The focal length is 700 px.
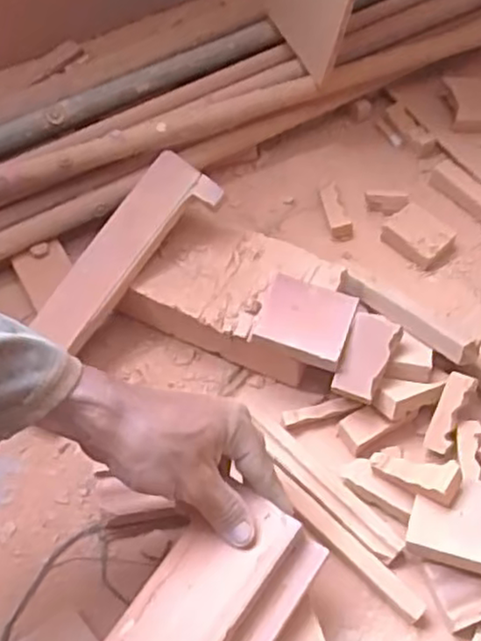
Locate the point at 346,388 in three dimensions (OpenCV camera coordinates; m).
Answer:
(0.081, 0.052, 0.525)

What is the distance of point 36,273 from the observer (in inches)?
25.08

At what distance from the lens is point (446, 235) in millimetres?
637

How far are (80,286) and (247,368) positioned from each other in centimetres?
15.0

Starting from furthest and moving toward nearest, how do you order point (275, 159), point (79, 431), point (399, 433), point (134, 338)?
point (275, 159)
point (134, 338)
point (399, 433)
point (79, 431)

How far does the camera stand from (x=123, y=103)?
2.292ft

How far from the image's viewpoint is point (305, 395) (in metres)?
0.57

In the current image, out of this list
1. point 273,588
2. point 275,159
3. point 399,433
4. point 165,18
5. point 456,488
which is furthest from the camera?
point 165,18

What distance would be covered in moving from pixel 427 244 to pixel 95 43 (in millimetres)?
443

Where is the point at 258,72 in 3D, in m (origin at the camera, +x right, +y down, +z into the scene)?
(0.019, -0.250, 0.730)

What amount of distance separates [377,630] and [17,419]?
288 millimetres

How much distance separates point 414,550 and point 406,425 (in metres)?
0.11

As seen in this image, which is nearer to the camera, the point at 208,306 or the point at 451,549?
the point at 451,549

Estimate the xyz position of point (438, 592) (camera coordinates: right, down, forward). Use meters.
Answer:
(0.138, 0.189, 0.468)

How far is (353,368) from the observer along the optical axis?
52.2 centimetres

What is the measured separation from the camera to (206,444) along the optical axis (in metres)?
0.40

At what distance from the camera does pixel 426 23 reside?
0.79 m

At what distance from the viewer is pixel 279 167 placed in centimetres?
70.5

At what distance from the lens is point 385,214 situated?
66.7cm

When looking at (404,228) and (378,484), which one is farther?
(404,228)

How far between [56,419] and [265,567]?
157 mm

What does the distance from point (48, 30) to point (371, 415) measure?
0.56m

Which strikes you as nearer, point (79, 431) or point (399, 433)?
point (79, 431)
